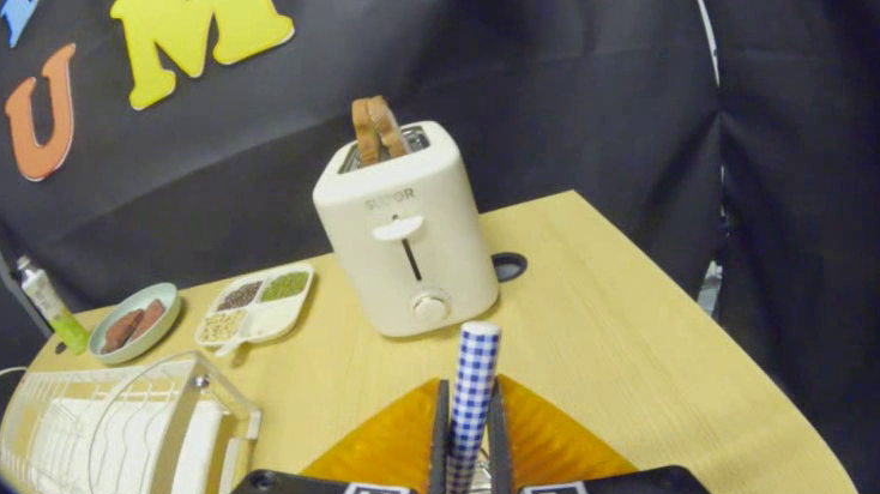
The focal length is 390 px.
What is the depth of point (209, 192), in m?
0.538
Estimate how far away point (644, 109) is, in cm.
57.4
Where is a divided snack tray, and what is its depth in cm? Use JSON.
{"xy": [259, 302], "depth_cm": 42.1}
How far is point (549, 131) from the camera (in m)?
0.583
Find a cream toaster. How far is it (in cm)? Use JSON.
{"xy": [397, 212], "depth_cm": 26.7}
